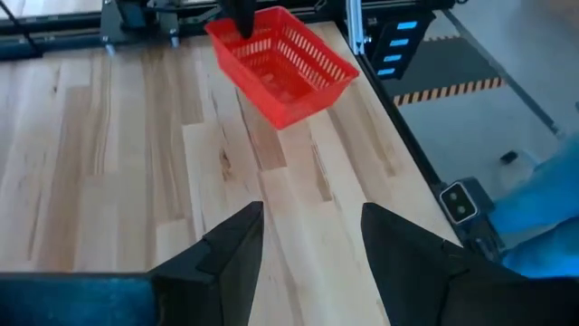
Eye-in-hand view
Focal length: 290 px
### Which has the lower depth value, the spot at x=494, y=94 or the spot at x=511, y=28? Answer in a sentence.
The spot at x=494, y=94 is nearer the lens.

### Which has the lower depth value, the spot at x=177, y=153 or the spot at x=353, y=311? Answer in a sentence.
The spot at x=353, y=311 is nearer the lens.

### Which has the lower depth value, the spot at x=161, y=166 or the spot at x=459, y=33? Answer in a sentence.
The spot at x=161, y=166 is nearer the lens.

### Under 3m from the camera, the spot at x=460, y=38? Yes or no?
yes

